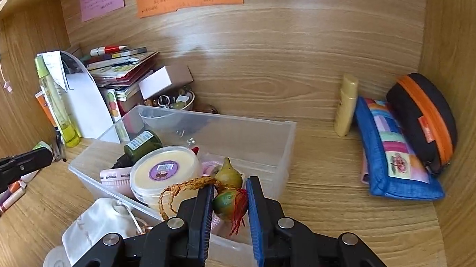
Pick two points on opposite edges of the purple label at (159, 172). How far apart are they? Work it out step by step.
Actual size ≈ 2.9 cm
Edges: (149, 177), (178, 163)
Apparent size = √((178 - 149)² + (177 - 163)²) = 32 px
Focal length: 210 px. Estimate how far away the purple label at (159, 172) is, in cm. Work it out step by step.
Depth = focal length × actual size / apparent size = 210 × 2.9 / 32 = 19.0 cm
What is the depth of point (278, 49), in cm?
32.3
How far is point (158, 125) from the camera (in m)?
0.342
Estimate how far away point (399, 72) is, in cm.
26.5
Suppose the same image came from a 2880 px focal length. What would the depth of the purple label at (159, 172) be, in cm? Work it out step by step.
Depth = focal length × actual size / apparent size = 2880 × 2.9 / 32 = 261.0 cm
